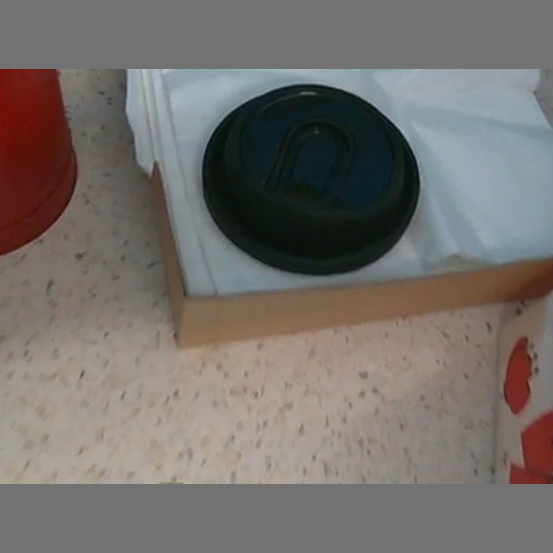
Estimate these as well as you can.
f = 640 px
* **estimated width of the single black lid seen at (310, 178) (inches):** 3.5
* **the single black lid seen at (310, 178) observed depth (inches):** 9.9
